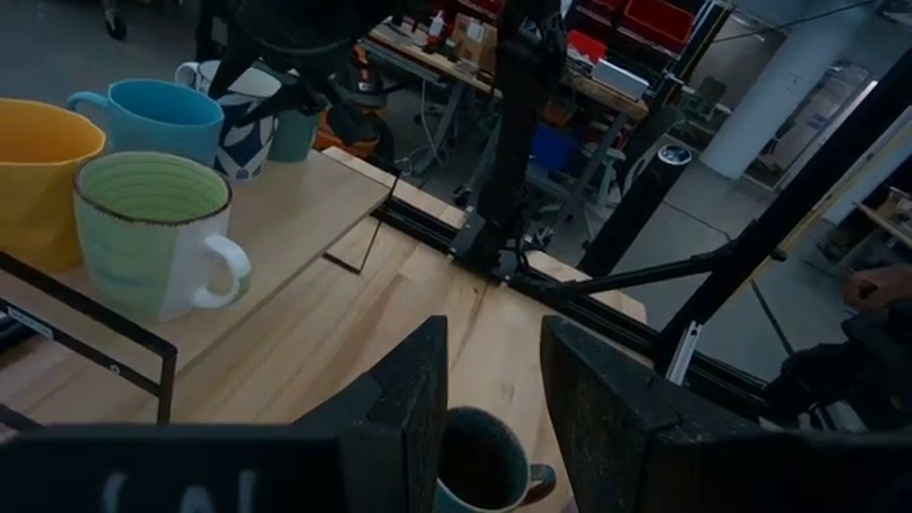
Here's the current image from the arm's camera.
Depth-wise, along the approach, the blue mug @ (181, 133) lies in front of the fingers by 30 cm.
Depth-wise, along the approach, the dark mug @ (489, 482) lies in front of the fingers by 25 cm.
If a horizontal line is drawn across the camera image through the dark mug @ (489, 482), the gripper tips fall above it.
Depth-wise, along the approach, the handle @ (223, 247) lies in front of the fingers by 19 cm.
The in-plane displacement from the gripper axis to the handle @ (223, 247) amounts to 17 cm left and 4 cm down.
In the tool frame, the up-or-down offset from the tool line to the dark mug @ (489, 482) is 30 cm down.
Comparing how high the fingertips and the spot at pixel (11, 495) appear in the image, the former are higher.
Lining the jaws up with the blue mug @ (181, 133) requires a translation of 24 cm left and 3 cm up.
